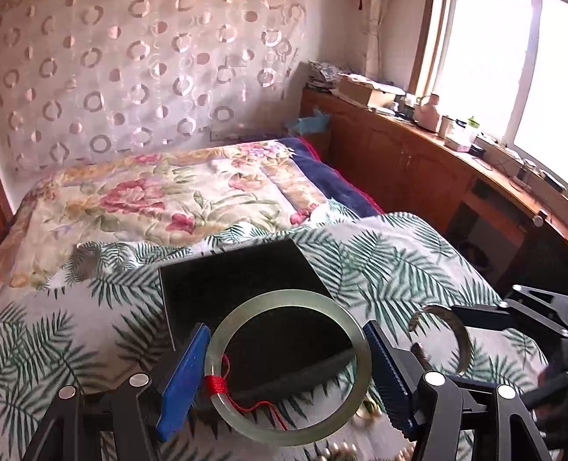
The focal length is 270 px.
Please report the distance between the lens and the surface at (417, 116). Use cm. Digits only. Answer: 146.4
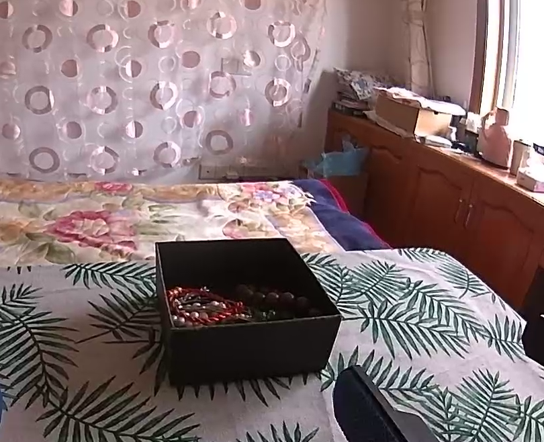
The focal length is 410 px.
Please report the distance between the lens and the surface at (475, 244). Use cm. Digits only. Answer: 148.2
